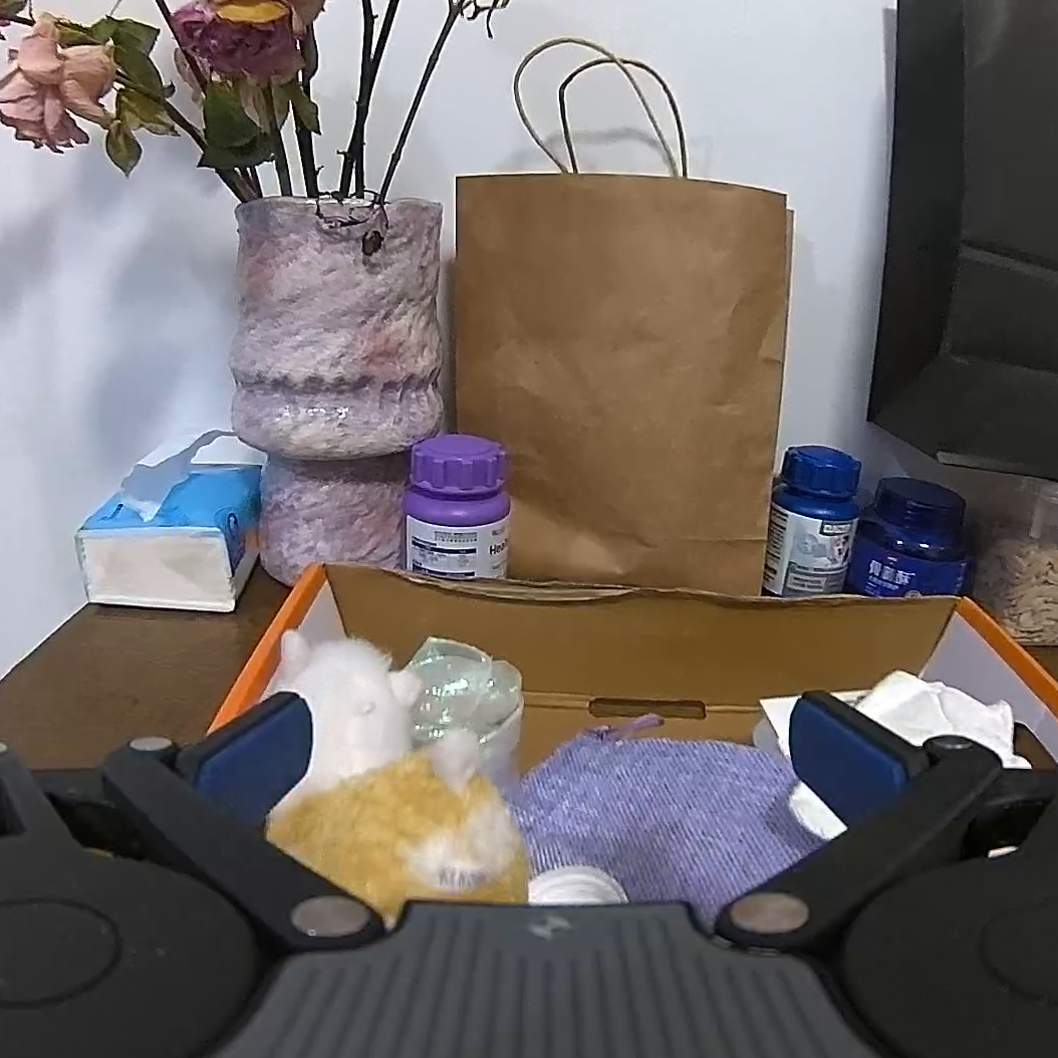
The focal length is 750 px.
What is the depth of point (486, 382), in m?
0.455
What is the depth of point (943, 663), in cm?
34.4
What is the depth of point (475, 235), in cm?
43.0
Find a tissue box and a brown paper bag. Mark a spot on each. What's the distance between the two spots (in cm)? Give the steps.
Tissue box: pixel (186, 556), depth ≈ 39.8 cm
Brown paper bag: pixel (615, 307), depth ≈ 41.7 cm
Offset across the image ≈ 28.7 cm
Depth offset = 41.7 - 39.8 = 1.9 cm
Distance = sqrt(offset across the image^2 + depth offset^2) = sqrt(28.7^2 + 1.9^2) = 28.8 cm
